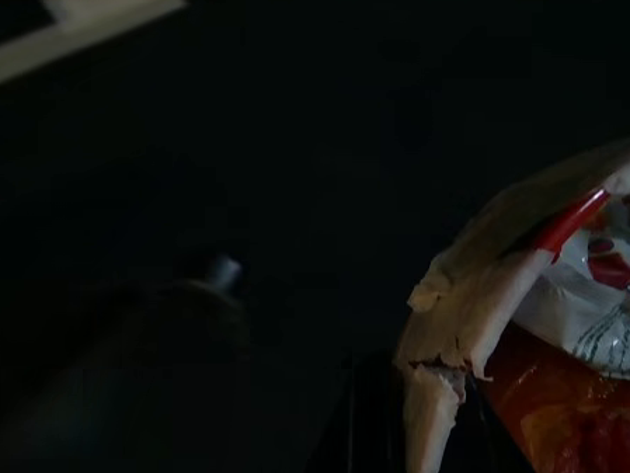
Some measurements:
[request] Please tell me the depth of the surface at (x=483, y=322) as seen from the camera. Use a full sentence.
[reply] The depth of the surface at (x=483, y=322) is 2.9 in.
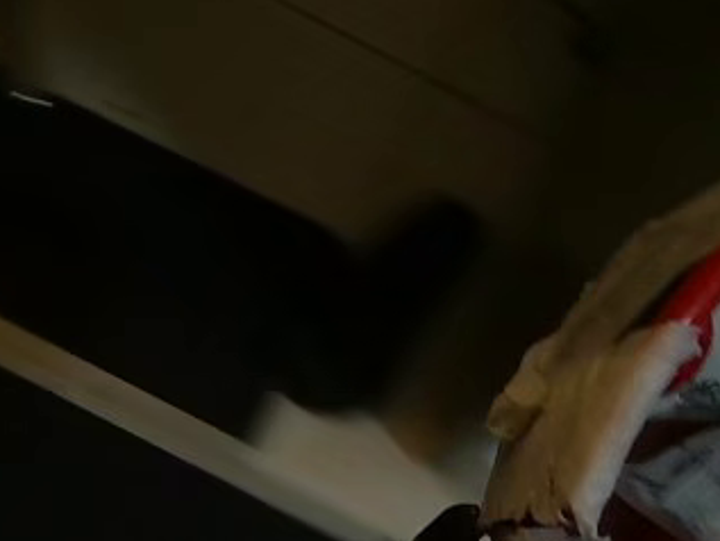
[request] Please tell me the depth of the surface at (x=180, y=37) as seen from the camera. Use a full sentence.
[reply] The depth of the surface at (x=180, y=37) is 35.2 in.
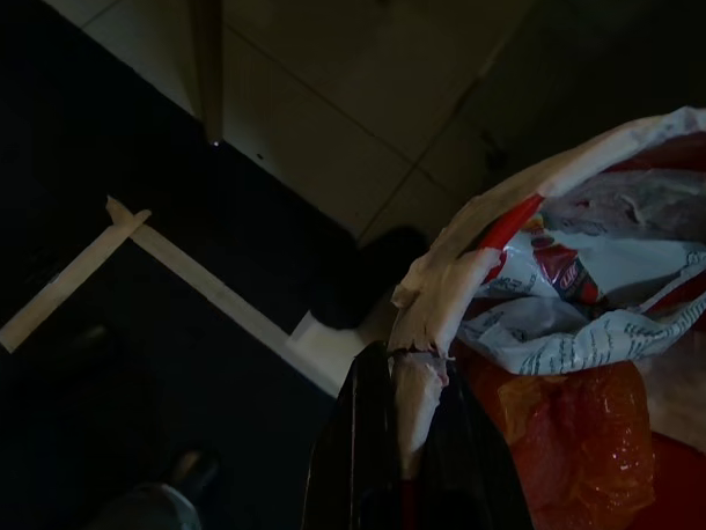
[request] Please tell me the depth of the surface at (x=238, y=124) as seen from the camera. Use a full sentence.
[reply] The depth of the surface at (x=238, y=124) is 33.4 in.
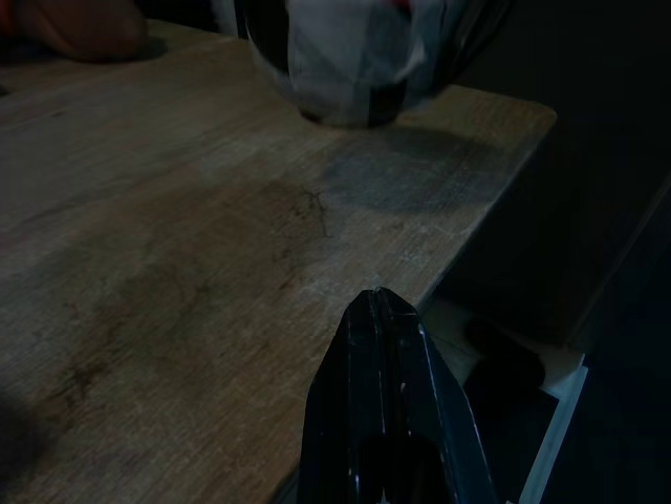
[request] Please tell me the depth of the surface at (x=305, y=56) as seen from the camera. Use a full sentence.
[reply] The depth of the surface at (x=305, y=56) is 8.2 in.
